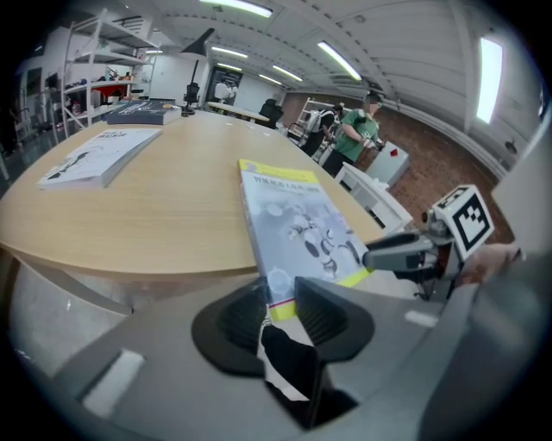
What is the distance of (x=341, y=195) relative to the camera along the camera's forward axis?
38.9 centimetres

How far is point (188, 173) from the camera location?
7.32 inches

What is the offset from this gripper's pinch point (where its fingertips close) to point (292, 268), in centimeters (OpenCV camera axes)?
(0.8, 0.3, 2.0)

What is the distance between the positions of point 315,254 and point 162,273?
0.530ft

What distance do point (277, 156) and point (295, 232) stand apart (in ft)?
1.102

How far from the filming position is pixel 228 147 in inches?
12.55

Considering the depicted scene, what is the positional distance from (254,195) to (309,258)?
0.372 feet

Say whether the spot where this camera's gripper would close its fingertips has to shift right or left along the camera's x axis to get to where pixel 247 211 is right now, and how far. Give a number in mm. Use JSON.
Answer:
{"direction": "left", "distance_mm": 47}

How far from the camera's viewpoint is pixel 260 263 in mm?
127

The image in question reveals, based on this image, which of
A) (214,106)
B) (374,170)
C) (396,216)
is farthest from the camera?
(374,170)

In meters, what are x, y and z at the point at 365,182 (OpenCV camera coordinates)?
(0.786, -0.288, 1.022)

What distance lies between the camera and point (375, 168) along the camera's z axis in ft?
7.157

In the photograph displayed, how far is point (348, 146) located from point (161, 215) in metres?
1.808

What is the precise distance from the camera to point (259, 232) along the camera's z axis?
147 millimetres

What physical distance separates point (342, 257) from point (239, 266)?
136mm

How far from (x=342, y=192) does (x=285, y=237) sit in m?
0.360

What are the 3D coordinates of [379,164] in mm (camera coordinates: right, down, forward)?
(2022, -1002, 2112)

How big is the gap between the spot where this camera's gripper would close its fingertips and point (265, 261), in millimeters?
26

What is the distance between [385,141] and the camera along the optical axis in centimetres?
237.5

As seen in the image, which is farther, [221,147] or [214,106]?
[214,106]

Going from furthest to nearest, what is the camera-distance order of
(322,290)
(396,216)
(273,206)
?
(396,216) > (273,206) > (322,290)

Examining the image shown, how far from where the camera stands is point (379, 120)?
7.877 feet

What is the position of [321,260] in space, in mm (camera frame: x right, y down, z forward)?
(53, 57, 149)

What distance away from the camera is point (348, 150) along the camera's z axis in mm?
1405

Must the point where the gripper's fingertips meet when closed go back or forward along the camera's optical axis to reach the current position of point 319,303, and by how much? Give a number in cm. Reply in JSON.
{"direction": "back", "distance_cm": 2.1}

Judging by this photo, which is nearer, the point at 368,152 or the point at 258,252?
the point at 258,252

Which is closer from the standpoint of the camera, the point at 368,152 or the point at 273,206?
the point at 273,206
